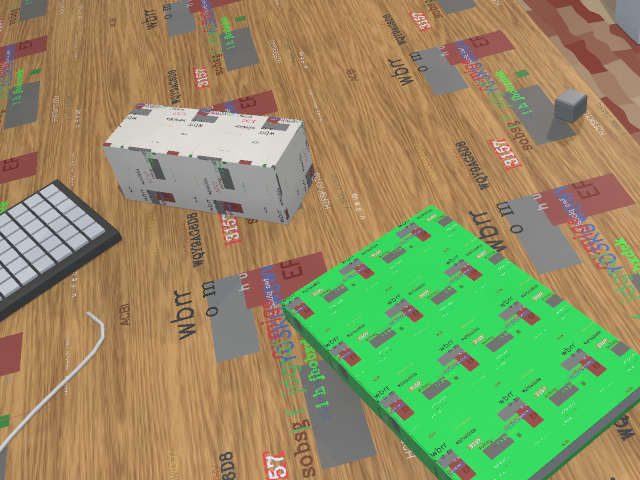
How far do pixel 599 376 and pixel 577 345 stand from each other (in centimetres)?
3.0

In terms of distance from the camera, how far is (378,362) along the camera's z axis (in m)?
0.606

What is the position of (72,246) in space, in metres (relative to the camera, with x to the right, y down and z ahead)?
(-0.239, 0.006, 0.770)

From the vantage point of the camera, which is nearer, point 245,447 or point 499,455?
point 499,455

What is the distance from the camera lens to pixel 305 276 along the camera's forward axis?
0.715m

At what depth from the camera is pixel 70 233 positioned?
784mm

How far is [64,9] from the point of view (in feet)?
3.859

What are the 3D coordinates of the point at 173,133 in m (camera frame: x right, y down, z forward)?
(-0.143, -0.104, 0.778)

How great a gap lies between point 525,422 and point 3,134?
714 millimetres

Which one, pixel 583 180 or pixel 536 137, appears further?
pixel 536 137

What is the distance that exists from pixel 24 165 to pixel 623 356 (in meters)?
0.671

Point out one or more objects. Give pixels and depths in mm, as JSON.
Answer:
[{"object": "box", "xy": [212, 161], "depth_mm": 740}]

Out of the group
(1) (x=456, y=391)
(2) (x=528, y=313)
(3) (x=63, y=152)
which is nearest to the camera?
(1) (x=456, y=391)

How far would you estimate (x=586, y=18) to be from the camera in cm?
208.6

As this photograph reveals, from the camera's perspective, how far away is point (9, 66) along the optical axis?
1081mm

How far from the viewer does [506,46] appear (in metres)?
0.919

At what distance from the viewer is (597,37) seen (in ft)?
6.618

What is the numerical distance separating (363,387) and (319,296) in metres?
0.099
